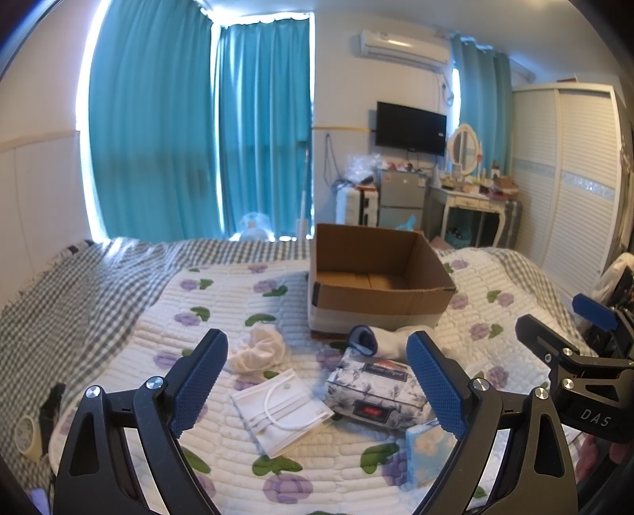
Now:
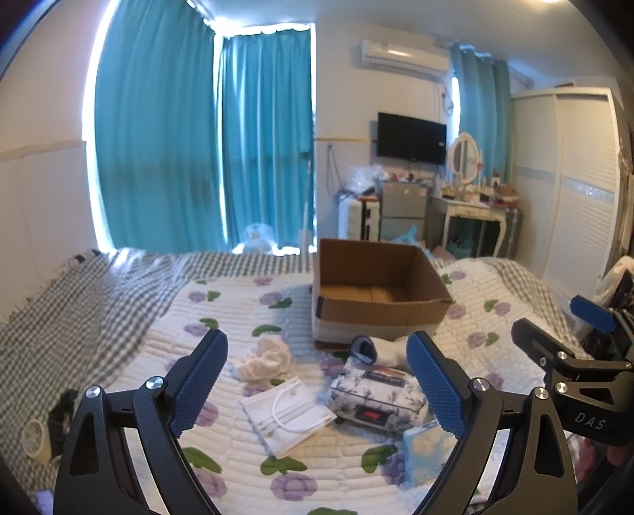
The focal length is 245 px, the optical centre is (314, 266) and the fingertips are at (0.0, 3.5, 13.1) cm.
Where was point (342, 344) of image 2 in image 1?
[340, 335]
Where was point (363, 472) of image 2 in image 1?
[362, 472]
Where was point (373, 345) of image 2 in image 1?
[373, 335]
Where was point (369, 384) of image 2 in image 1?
[369, 378]
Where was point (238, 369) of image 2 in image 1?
[229, 361]
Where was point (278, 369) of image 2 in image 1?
[272, 361]
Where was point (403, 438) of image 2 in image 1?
[406, 436]
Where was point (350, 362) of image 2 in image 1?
[348, 354]
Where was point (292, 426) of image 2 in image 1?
[285, 423]
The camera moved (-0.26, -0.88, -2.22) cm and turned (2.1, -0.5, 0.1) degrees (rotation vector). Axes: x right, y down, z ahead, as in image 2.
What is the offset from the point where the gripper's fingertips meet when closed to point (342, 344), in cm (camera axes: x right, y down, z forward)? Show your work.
Match in image 1: (340, 335)
Lens distortion: small
Without the rotation = (340, 335) rotated by (-2.1, 0.5, -0.1) degrees = (343, 345)
Shift in x = 343 - 342 = 1 px, too small to triangulate
Estimated depth ≈ 37.7 cm
Right of the camera ≈ 4.6 cm
Down from the camera ≈ 12.5 cm
From the fingertips = (right, down, depth) - fingertips = (4.6, 12.5, 37.7) - (0.0, 3.5, 13.1) = (4.6, 9.0, 24.6) cm
Between the fingers? no
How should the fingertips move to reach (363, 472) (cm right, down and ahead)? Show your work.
Match in image 1: (362, 472)
Lens distortion: too large to triangulate
Estimated depth ≈ 19.4 cm
Right of the camera ≈ 5.4 cm
Down from the camera ≈ 22.6 cm
From the fingertips = (right, down, depth) - fingertips = (5.4, 22.6, 19.4) - (0.0, 3.5, 13.1) = (5.4, 19.1, 6.3) cm
Between the fingers? no
